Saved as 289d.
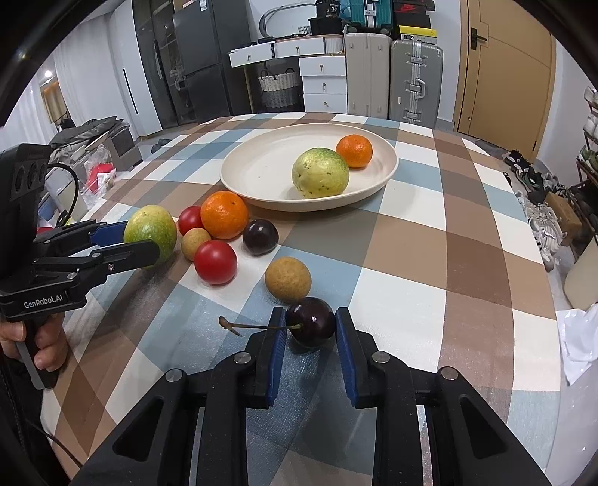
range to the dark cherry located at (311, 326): 13.1 centimetres
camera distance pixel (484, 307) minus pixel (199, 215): -6.8 centimetres
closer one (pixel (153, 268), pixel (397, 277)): pixel (397, 277)
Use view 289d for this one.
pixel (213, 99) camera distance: 210.5 centimetres
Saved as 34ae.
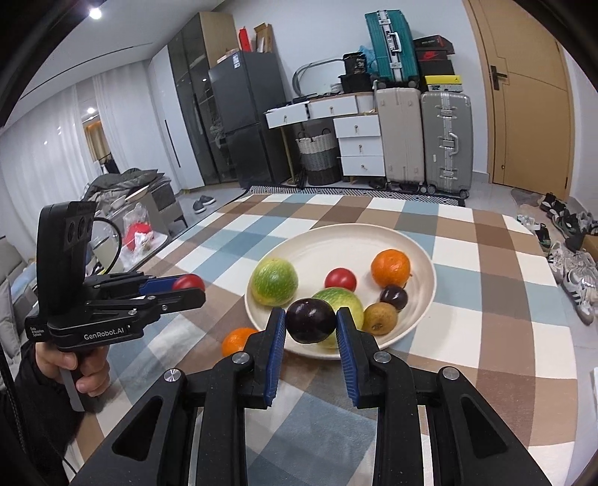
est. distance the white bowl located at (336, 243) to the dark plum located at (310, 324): 27.5 centimetres
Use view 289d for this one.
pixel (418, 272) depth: 20.1 centimetres
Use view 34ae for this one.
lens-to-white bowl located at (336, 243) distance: 38.9 centimetres
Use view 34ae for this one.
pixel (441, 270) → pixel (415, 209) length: 21.3 centimetres
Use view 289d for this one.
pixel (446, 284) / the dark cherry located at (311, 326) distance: 14.4 centimetres
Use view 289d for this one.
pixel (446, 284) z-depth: 19.0 centimetres
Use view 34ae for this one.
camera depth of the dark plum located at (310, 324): 12.4 centimetres
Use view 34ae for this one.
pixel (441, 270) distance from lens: 30.6 centimetres
